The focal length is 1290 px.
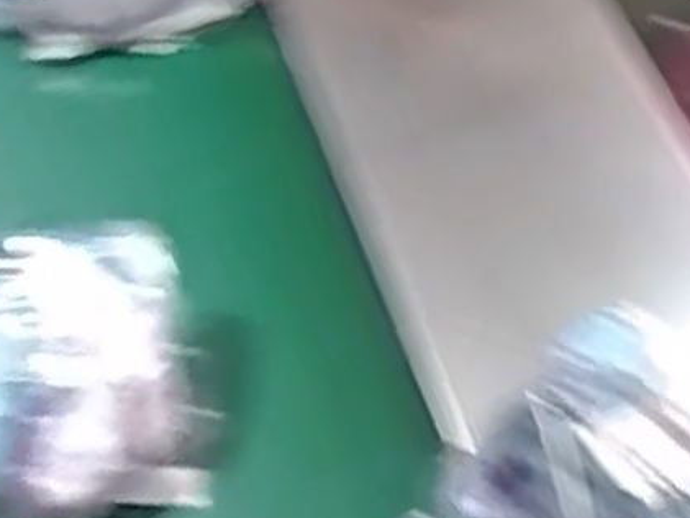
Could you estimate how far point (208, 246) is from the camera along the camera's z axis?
1113 millimetres

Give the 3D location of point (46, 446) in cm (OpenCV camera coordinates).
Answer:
(-18.1, 11.4, 80.0)

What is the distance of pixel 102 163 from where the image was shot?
1.107 meters

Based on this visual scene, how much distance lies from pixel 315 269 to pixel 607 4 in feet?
1.446

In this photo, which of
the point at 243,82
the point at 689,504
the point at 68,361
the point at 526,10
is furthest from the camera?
the point at 526,10

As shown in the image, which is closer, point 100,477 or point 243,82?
point 100,477

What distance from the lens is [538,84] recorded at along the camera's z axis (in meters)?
1.361

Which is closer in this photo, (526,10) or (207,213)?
(207,213)

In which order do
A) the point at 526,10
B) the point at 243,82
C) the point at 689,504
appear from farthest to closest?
the point at 526,10 > the point at 243,82 > the point at 689,504

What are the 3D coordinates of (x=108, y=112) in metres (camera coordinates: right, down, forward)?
(-0.198, -0.124, 1.099)

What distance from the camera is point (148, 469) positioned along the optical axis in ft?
2.760

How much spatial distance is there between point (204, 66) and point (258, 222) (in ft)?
0.457

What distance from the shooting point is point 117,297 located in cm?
82.1

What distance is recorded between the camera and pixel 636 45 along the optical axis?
51.28 inches

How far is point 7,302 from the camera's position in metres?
0.840

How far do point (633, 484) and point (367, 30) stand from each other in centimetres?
82.6

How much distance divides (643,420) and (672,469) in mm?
33

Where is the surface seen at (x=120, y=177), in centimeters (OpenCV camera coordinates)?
(-19.0, -6.9, 111.1)

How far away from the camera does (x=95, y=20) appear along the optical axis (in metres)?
1.075

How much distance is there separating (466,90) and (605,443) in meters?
0.805

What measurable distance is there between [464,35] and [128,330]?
658 mm

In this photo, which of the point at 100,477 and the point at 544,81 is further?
the point at 544,81

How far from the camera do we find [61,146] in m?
1.107
